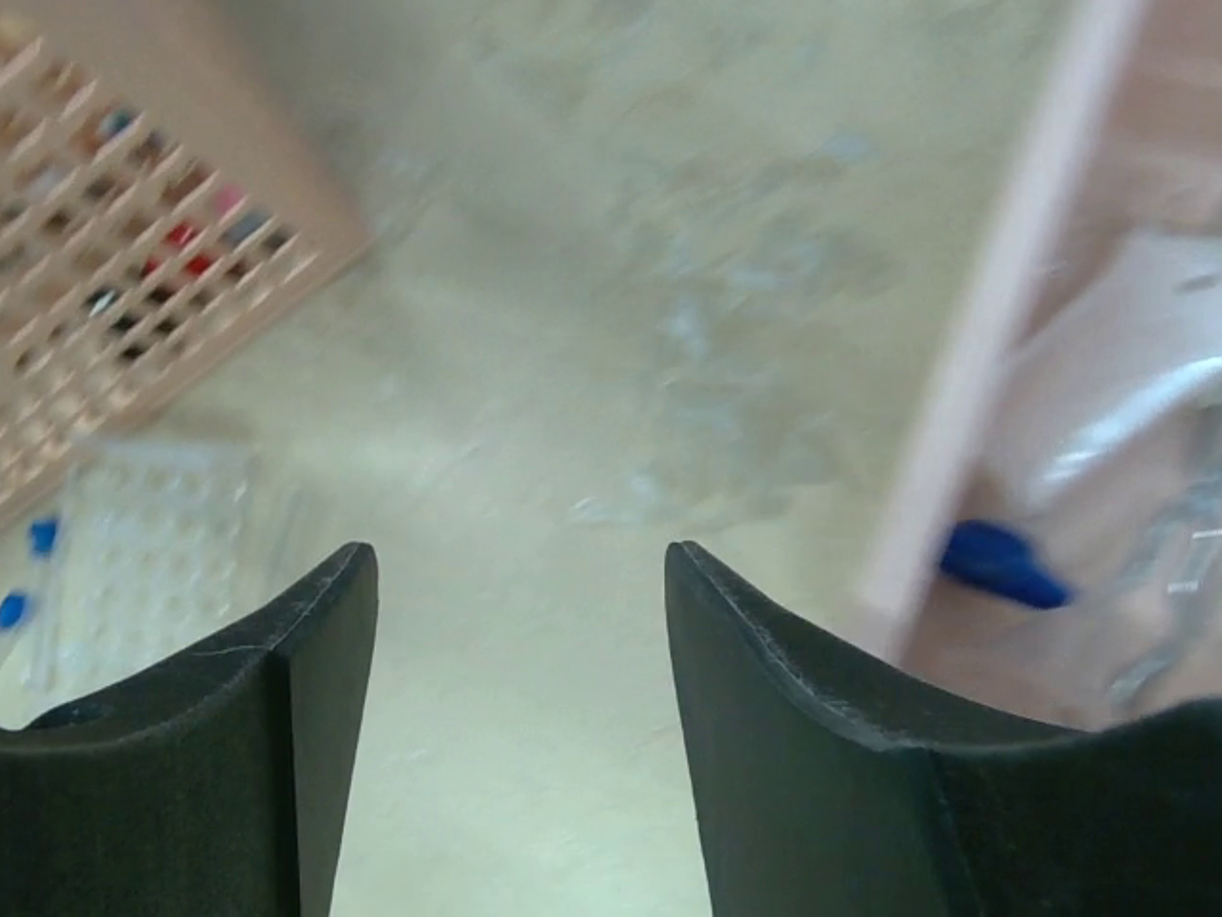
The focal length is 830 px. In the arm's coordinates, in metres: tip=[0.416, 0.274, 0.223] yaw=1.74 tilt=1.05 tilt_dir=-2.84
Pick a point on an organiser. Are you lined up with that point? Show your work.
Organiser: at (33, 161)
Where the gripper would land if it went straight down: (638, 576)
Offset right in the picture ≈ -0.165 m
Offset up in the picture ≈ 0.122 m
Picture right, in the arm's axes = (cos(yaw), sin(yaw)) = (cos(1.74), sin(1.74)) = (-0.168, 0.986)
Picture up, in the arm's axes = (-sin(yaw), cos(yaw)) = (-0.986, -0.168)
Move = offset right * picture right + offset up * picture up = -0.165 * (-0.168, 0.986) + 0.122 * (-0.986, -0.168) = (-0.093, -0.183) m
New position = tip + move = (0.416, 0.274) + (-0.093, -0.183) = (0.323, 0.091) m
Distance to move = sqrt((-0.093)^2 + (-0.183)^2) = 0.205 m
Lined up (within 0.02 m)? 0.205 >= 0.02, so no
